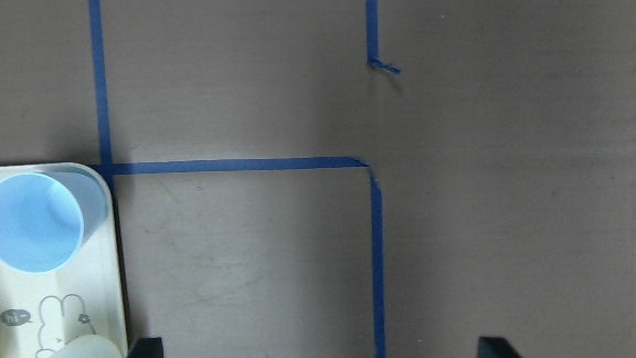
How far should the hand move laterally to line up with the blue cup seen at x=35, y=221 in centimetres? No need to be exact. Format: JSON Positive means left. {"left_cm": 23}
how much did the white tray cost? Can't tell the tray's price from a photo.
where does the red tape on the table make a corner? tape is blue, not red; corner is near the middle
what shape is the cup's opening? round
